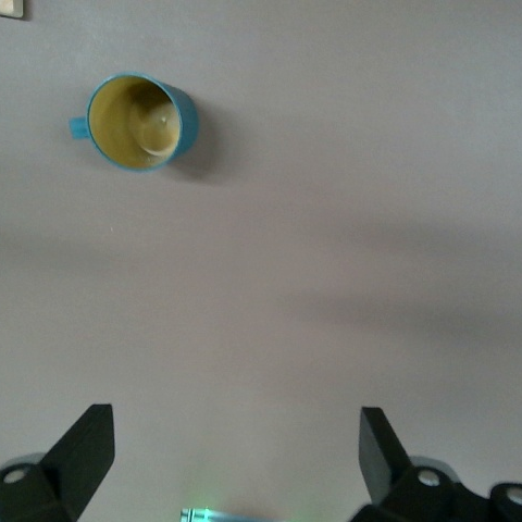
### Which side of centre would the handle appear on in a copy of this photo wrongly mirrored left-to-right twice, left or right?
left

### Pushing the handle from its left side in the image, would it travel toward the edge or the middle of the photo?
the middle

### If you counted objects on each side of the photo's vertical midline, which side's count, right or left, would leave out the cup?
right

